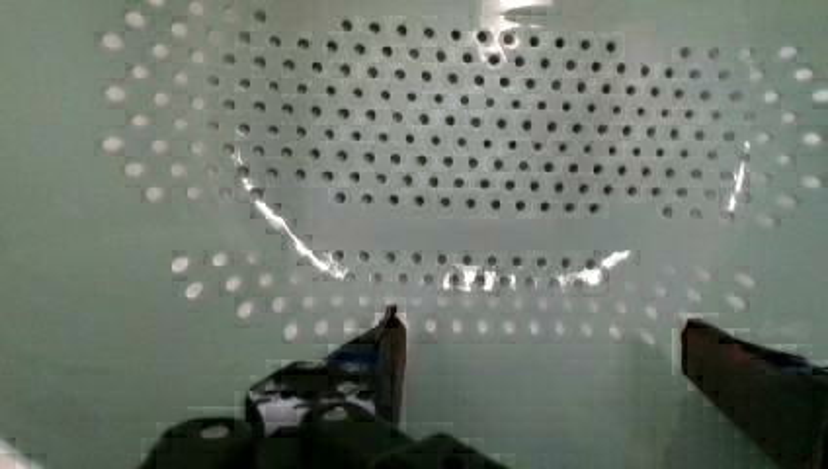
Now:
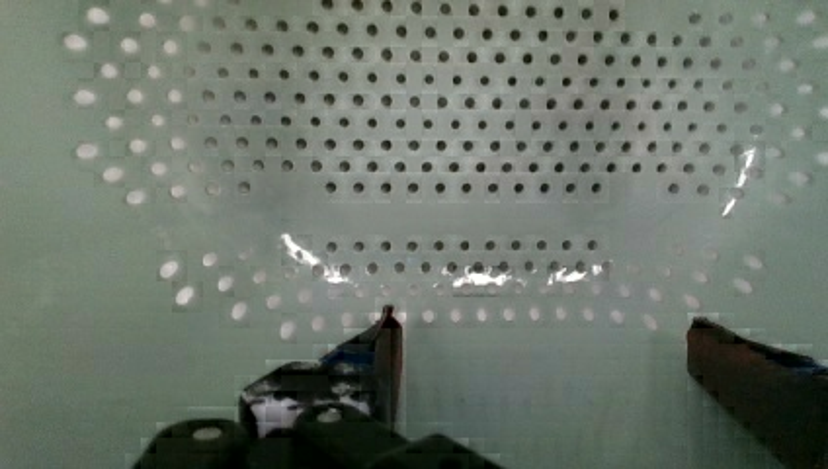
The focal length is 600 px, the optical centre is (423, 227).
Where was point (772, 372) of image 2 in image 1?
on the gripper
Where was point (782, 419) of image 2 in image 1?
on the gripper
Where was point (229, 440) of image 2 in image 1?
on the gripper
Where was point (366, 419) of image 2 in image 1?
on the gripper
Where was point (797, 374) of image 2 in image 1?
on the gripper
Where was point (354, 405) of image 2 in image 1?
on the gripper
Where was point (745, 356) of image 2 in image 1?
on the gripper
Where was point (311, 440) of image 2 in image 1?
on the gripper
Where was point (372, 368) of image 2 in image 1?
on the gripper
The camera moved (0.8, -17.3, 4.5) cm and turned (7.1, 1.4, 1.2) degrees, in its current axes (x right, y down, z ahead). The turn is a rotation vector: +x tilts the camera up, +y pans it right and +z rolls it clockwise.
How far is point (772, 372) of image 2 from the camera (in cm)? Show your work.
Match in image 1: it moves with the camera, so can't triangulate
Estimated depth ≈ 13.1 cm
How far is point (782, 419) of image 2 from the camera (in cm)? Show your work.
Match in image 1: it moves with the camera, so can't triangulate
Estimated depth ≈ 12.7 cm
